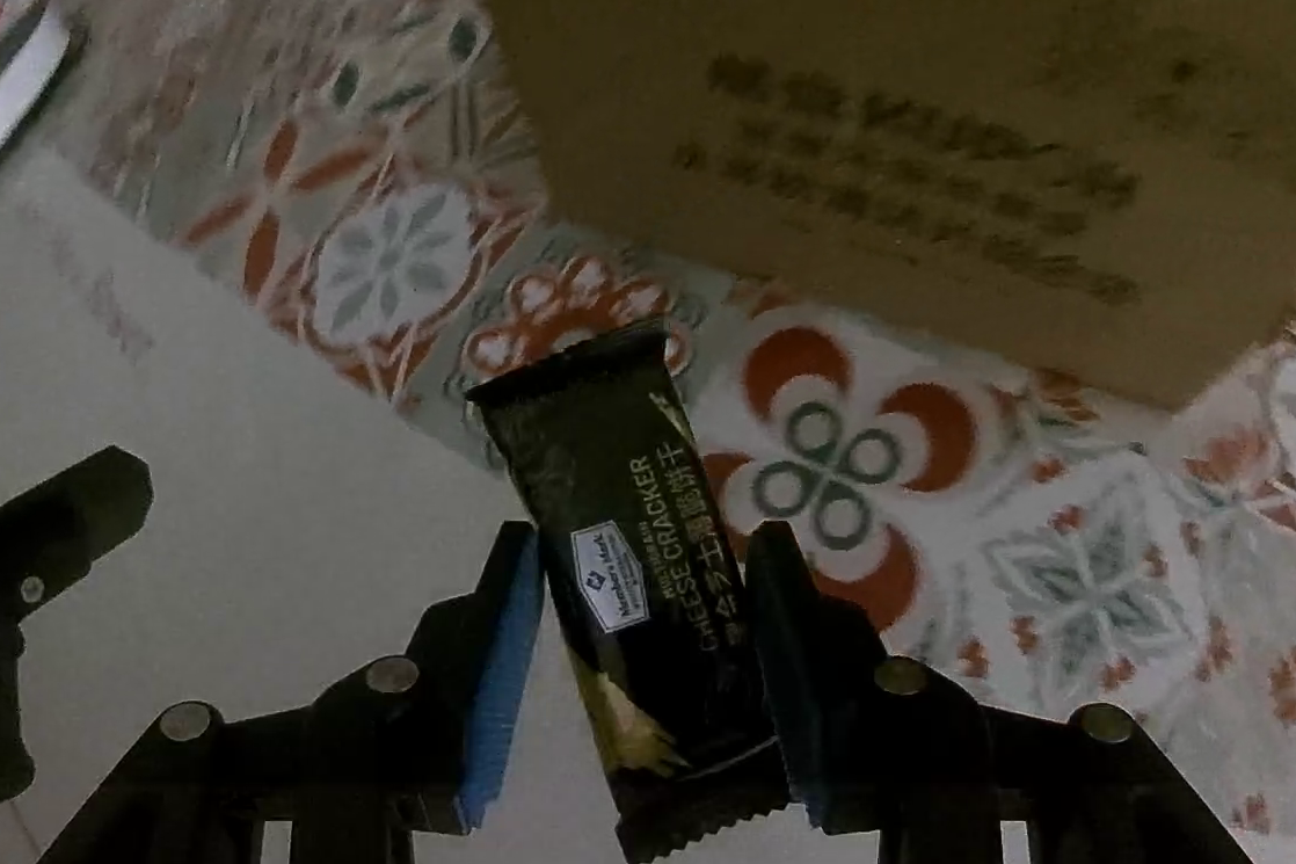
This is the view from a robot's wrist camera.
For a two-finger grasp, how wide is the dark snack packet at (591, 432), in cm? A rough figure will do. Use a full sentence.
The dark snack packet at (591, 432) is approximately 3 cm in width.

How far from the camera would you say the cardboard box at (908, 13) is, in cm? A rough figure will do. Use a full sentence.
The cardboard box at (908, 13) has a depth from the camera of 12 cm.

The dark snack packet at (591, 432) — depth, in cm? A rough figure will do. Use a full sentence.
The picture puts the dark snack packet at (591, 432) at a depth of 11 cm.

